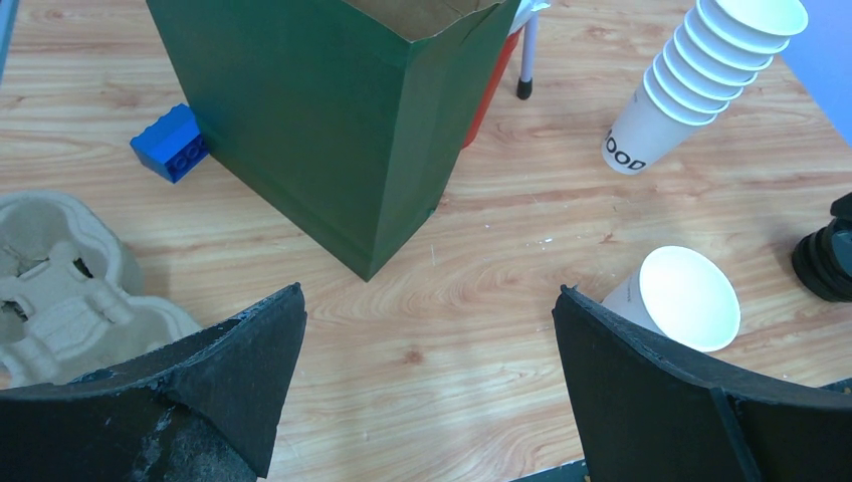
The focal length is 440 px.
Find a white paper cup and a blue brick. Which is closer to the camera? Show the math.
White paper cup: at (675, 296), depth ≈ 34.1 cm
Blue brick: at (170, 148), depth ≈ 39.3 cm
Depths: 34.1 < 39.3
Closer to the camera: white paper cup
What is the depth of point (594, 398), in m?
0.113
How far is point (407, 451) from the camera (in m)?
0.351
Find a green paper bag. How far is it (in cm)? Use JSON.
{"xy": [333, 85], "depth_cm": 22.2}
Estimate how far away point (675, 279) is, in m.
0.349
